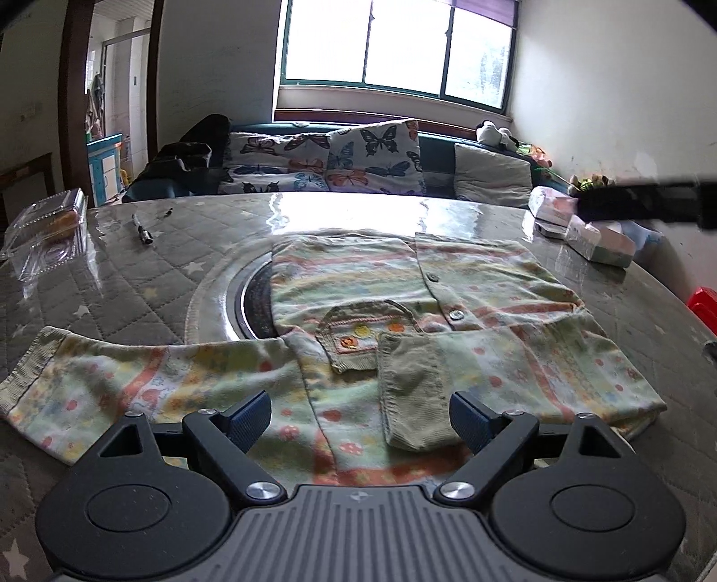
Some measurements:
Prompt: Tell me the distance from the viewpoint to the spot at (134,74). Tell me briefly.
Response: Estimated at 250.1 centimetres.

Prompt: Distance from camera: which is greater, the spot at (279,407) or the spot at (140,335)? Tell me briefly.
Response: The spot at (140,335).

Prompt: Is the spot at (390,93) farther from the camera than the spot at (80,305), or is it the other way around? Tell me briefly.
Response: The spot at (390,93), by depth.

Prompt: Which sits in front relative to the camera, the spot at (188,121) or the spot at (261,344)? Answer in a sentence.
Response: The spot at (261,344) is closest.

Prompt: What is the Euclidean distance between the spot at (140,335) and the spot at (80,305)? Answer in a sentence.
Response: That's roughly 10.6 centimetres.

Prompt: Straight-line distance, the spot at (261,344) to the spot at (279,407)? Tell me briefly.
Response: About 5.2 centimetres apart.

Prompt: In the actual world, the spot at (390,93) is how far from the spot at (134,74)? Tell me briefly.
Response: ~322.3 centimetres

